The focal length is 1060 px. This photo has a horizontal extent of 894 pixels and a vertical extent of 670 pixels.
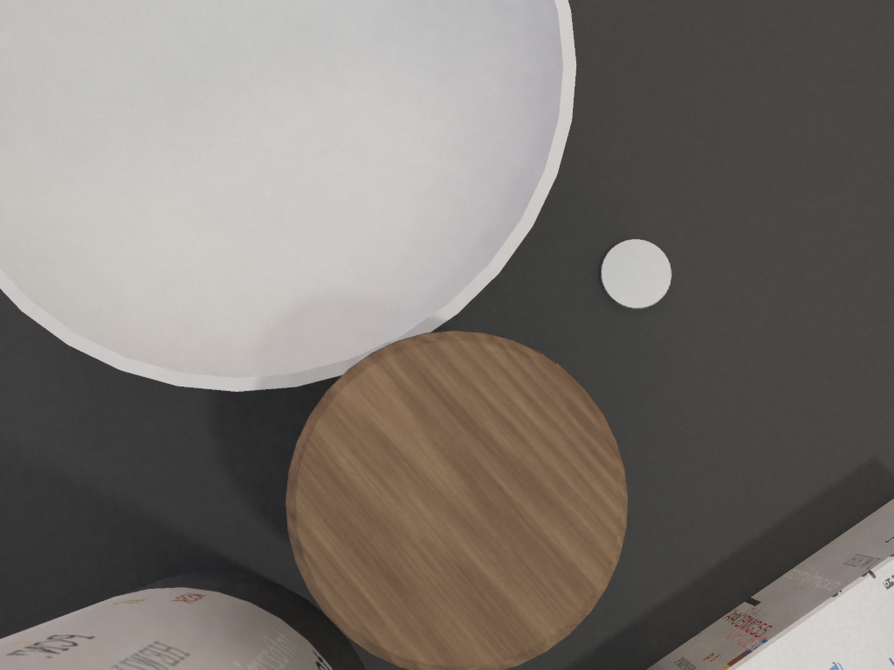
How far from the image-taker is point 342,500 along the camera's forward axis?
7.15 inches

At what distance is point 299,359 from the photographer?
247mm

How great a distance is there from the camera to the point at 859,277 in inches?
11.24

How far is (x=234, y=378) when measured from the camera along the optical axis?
0.23 meters

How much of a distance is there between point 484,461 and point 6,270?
0.12m

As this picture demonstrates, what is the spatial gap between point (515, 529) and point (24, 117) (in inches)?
6.71

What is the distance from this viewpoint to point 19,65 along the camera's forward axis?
267 millimetres

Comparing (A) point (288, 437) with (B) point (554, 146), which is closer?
(B) point (554, 146)

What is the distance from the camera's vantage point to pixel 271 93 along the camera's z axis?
0.29 metres

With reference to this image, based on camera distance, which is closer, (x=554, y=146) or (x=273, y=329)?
(x=554, y=146)

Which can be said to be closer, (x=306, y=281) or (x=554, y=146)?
(x=554, y=146)

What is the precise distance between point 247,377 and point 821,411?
15.1 centimetres

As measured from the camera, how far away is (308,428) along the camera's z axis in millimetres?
184

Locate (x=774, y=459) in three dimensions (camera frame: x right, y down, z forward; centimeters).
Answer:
(8.6, 3.3, 27.9)

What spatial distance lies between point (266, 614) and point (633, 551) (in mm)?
99

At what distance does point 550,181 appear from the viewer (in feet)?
0.79

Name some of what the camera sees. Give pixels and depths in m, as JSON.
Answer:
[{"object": "coin", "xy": [636, 274], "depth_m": 0.284}]

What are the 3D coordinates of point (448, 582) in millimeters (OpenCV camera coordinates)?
(0, 42, 180)
